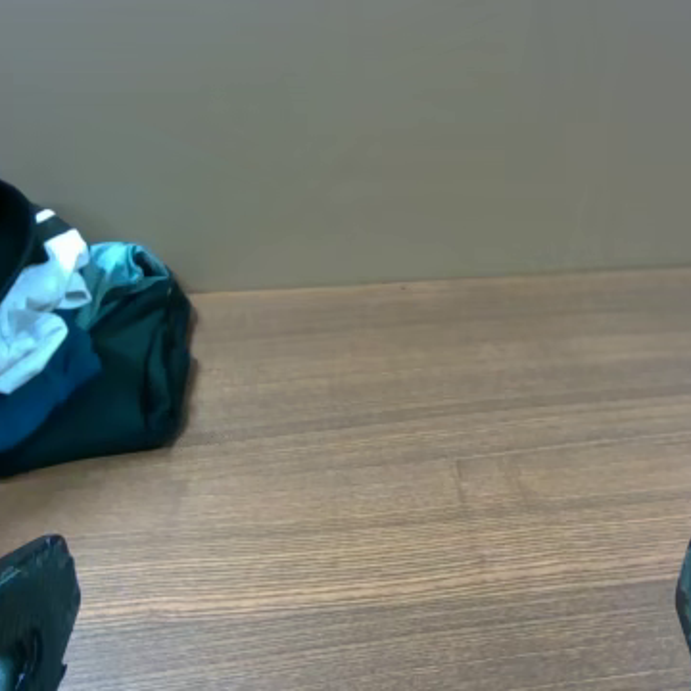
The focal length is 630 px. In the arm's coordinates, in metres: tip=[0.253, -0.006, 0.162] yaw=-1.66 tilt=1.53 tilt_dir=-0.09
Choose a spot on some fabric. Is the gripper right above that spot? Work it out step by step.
Fabric: at (12, 344)
Spot straight below the gripper: below the picture
Gap right in the picture ≈ -0.213 m
Gap up in the picture ≈ 0.245 m
Picture right, in the arm's axes = (cos(yaw), sin(yaw)) = (cos(-1.66), sin(-1.66)) = (-0.089, -0.996)
Picture up, in the arm's axes = (-sin(yaw), cos(yaw)) = (0.996, -0.089)
Move = gap right · picture right + gap up · picture up = -0.213 · (-0.089, -0.996) + 0.245 · (0.996, -0.089) = (0.263, 0.190) m
New position = tip + move = (0.253, -0.006) + (0.263, 0.190) = (0.516, 0.184) m
Length of the move = √(0.263² + 0.190²) = 0.324 m
Lined up (within 0.02 m)? 0.324 ≥ 0.02, so no
